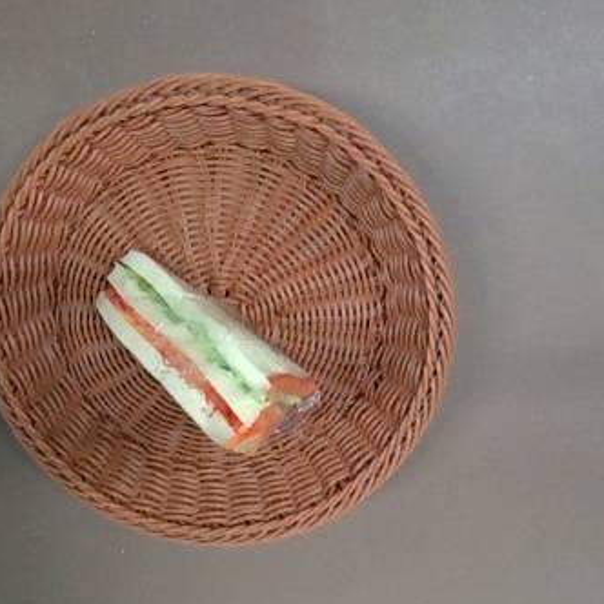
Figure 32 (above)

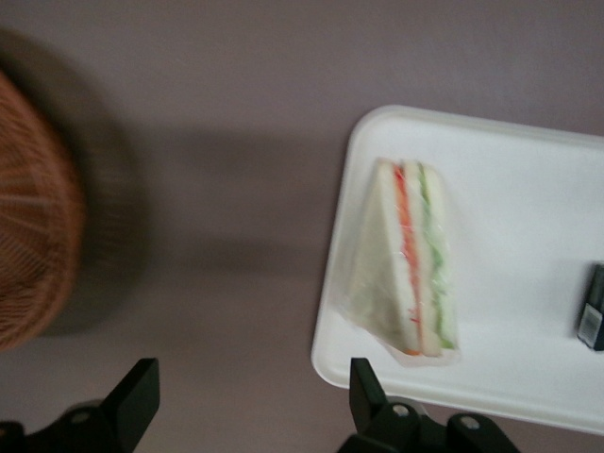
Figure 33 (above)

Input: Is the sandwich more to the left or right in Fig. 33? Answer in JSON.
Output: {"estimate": "right"}
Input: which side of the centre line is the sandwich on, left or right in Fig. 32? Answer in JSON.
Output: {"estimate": "left"}
